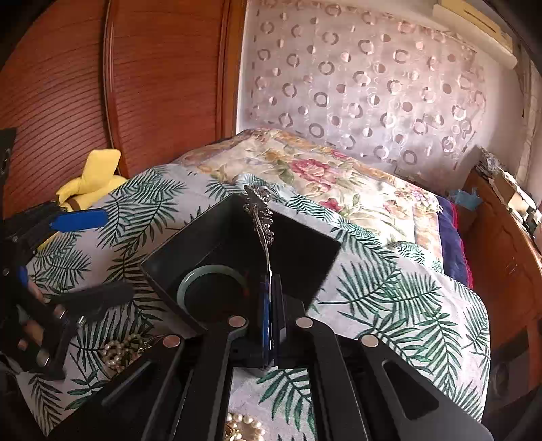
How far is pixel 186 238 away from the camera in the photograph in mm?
184

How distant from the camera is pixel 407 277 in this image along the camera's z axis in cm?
22.4

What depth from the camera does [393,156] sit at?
160.5cm

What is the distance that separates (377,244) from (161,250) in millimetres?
264

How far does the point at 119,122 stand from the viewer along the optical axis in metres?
0.605

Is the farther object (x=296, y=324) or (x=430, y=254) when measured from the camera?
(x=430, y=254)

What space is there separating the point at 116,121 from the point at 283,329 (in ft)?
3.064

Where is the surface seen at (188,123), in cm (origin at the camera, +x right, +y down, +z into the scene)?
(-44.1, -57.2, 97.3)

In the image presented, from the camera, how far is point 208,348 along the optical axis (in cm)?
6.3

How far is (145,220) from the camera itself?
0.860 ft

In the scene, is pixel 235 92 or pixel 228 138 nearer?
pixel 228 138

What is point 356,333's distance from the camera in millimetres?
172

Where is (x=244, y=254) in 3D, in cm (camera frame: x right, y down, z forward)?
(-2.8, 2.8, 22.8)

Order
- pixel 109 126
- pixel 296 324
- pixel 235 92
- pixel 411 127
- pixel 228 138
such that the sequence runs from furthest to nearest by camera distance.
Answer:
1. pixel 235 92
2. pixel 411 127
3. pixel 228 138
4. pixel 109 126
5. pixel 296 324

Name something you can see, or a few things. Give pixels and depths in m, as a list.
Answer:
- box (190,244): 0.192 m
- silver hairpin (259,210): 0.139 m

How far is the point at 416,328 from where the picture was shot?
17.1cm

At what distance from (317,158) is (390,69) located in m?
1.175

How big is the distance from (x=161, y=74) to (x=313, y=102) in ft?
4.677
